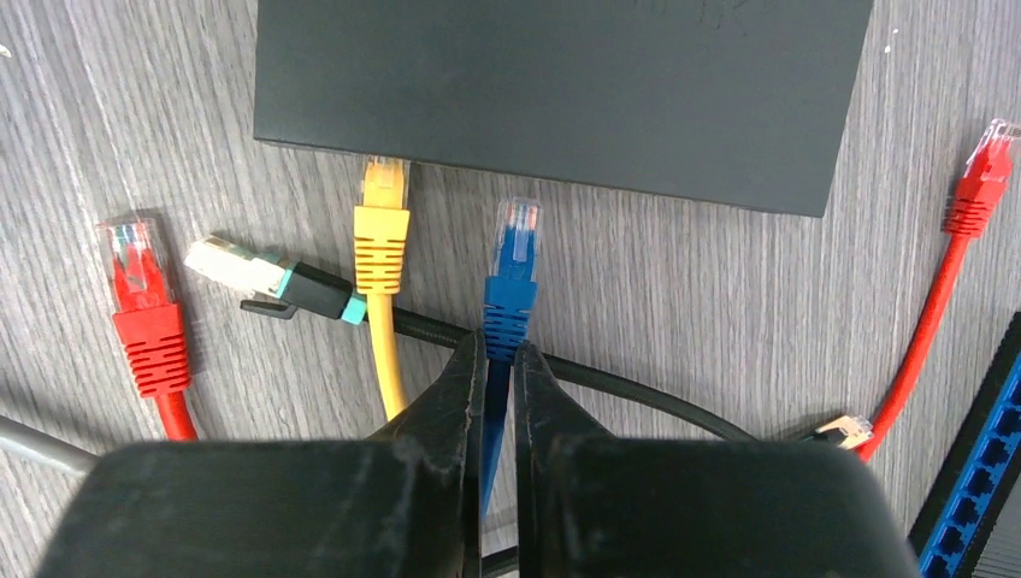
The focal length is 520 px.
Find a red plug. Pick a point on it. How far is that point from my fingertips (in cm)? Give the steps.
Where the fingertips would meet: at (502, 349), depth ≈ 14.9 cm
Red plug: at (147, 318), depth ≈ 12.4 cm
Forward = object depth - fingertip depth = 12.4 - 14.9 = -2.5 cm
Right of the fingertips ≈ -8.5 cm
Down from the fingertips ≈ -1.0 cm
Distance = √(forward² + right² + down²) = √((-2.5)² + (-8.5)² + (-1.0)²) = 8.9 cm
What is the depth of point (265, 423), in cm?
14.7
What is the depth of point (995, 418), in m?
0.23
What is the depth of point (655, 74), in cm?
13.2
